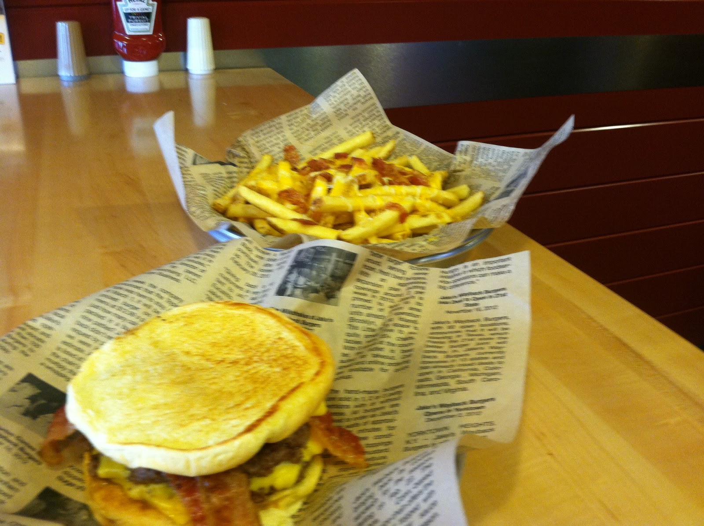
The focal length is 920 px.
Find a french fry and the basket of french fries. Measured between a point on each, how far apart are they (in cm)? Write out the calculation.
French fry: pixel (413, 193), depth ~ 57.9 cm
Basket of french fries: pixel (352, 179), depth ~ 58.1 cm
Difference in the image plane ~ 4.0 cm
Depth difference = 58.1 - 57.9 = 0.2 cm
Total distance = sqrt(difference in the image plane**2 + depth difference**2) = sqrt(4.0**2 + 0.2**2) = 4.0 cm
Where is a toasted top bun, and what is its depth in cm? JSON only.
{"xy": [199, 388], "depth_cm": 41.1}
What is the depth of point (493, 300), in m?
0.475
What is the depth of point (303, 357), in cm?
42.8
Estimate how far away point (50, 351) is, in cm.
43.9
